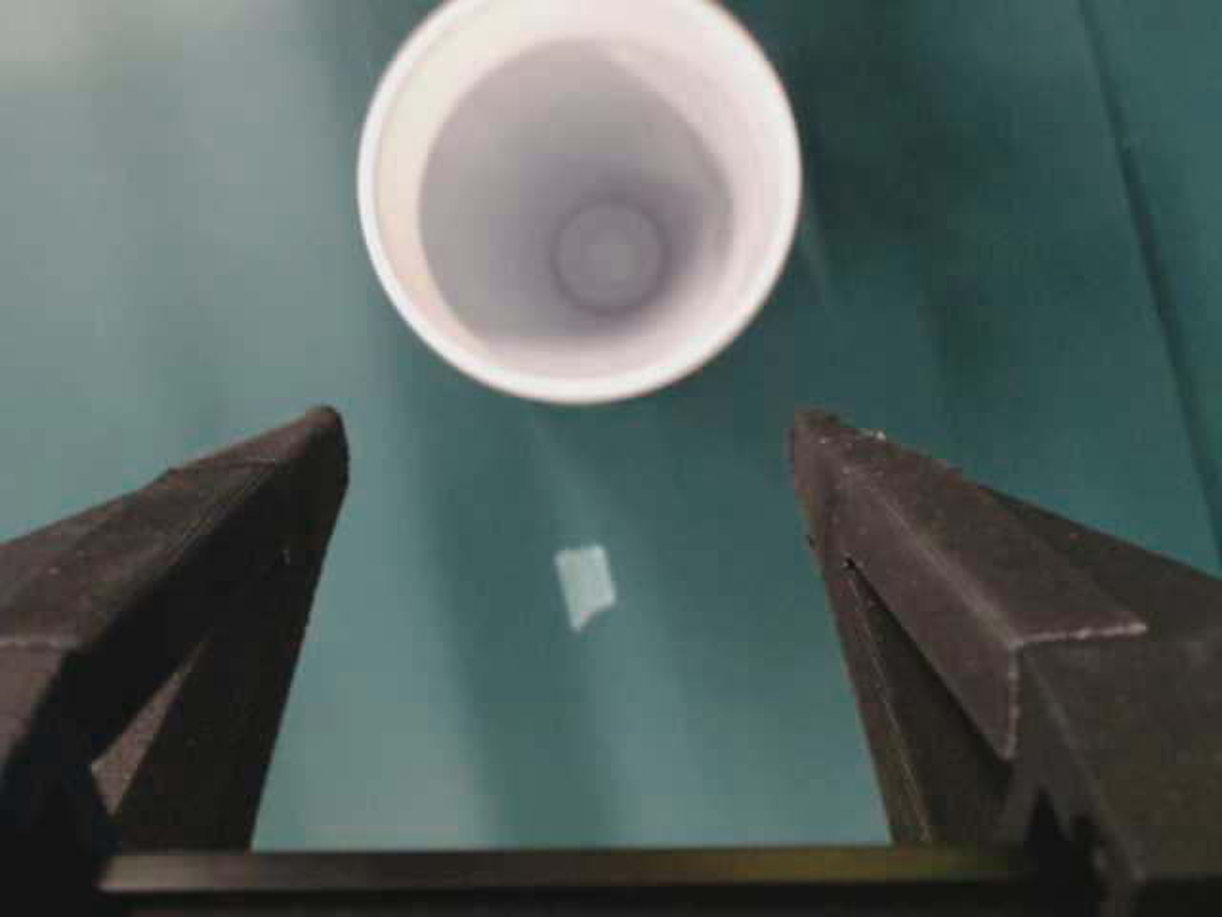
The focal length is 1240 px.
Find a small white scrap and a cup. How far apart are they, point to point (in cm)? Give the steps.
Small white scrap: at (583, 568), depth: about 30.6 cm
Cup: at (600, 276), depth: about 28.9 cm
Difference in the image plane: about 6.9 cm
Depth difference = 30.6 - 28.9 = 1.7 cm
Straight-line distance = sqrt(difference in the image plane^2 + depth difference^2) = sqrt(6.9^2 + 1.7^2) = 7.1 cm
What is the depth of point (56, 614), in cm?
8.9
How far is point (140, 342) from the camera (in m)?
0.313
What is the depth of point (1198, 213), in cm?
30.0
